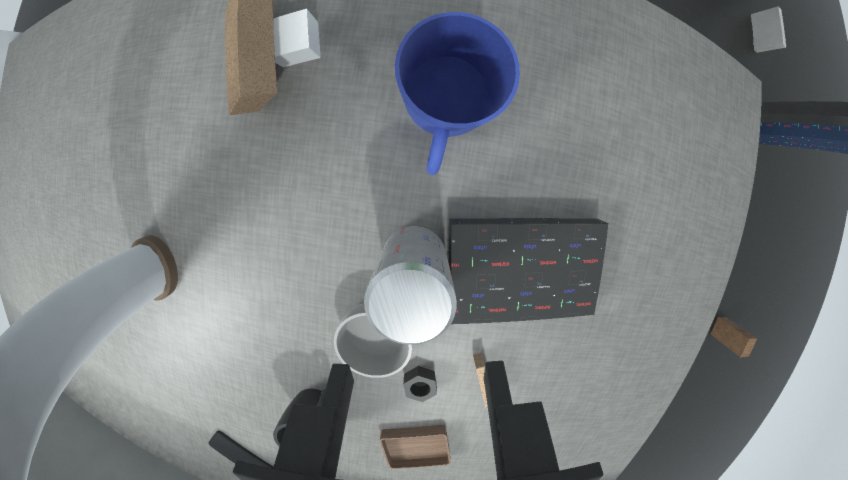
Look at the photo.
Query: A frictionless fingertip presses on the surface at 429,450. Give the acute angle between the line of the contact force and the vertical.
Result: 0 deg
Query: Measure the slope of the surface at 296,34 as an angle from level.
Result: 0 deg
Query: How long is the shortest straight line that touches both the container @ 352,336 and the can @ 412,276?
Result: 2.5cm
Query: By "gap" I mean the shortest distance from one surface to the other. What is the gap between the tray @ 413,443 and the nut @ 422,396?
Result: 6.9cm
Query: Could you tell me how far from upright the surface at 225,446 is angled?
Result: 90 deg
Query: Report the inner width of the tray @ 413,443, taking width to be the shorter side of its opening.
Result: 7.3cm
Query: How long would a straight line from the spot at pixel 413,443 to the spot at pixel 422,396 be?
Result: 11.8cm
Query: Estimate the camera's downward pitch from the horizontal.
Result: 75 deg
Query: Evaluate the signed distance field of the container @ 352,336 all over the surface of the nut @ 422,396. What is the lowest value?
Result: 3.0cm
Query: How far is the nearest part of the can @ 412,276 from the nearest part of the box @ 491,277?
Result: 0.3cm
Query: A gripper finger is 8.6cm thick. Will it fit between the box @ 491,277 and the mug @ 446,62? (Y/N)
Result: N
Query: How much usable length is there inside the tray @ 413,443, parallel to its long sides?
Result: 8.9cm
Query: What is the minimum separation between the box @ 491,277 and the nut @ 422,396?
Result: 8.2cm
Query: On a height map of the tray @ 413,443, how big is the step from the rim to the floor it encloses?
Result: 1.6cm
